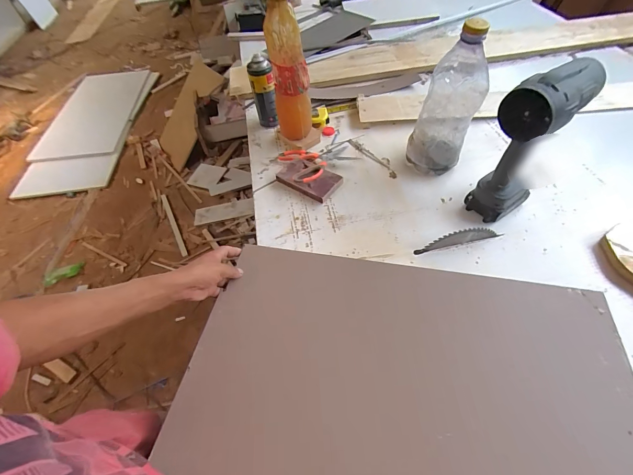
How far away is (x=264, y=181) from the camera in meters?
0.755

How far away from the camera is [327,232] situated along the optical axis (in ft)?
2.122

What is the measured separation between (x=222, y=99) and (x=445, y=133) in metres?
1.308

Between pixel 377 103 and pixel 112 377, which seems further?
pixel 112 377

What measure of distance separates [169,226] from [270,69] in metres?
1.215

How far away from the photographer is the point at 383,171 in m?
0.749

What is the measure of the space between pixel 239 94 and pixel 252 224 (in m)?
0.827

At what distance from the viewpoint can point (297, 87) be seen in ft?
2.265

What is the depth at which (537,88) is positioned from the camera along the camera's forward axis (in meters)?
0.444

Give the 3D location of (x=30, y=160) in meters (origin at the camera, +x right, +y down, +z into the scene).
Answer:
(-1.959, -0.529, 2.178)

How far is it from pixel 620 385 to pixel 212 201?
1.763 metres

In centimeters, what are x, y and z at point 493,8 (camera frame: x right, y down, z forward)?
(70.9, -91.8, 127.2)

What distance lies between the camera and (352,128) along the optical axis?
2.789ft

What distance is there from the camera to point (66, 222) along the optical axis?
1.840 meters

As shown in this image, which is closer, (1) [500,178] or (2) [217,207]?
(1) [500,178]

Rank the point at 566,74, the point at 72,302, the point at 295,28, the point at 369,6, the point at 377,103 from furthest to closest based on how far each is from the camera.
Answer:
the point at 369,6, the point at 377,103, the point at 295,28, the point at 566,74, the point at 72,302

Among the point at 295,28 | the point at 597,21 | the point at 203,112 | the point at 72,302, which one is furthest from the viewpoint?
the point at 203,112

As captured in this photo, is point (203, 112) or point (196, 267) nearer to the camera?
point (196, 267)

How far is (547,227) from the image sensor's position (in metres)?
0.611

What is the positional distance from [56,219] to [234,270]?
1.913 metres

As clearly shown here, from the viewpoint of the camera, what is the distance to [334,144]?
2.688ft

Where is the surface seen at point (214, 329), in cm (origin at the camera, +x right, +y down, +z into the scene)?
(-16.2, 14.6, 50.7)

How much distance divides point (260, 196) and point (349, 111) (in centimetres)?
38.7
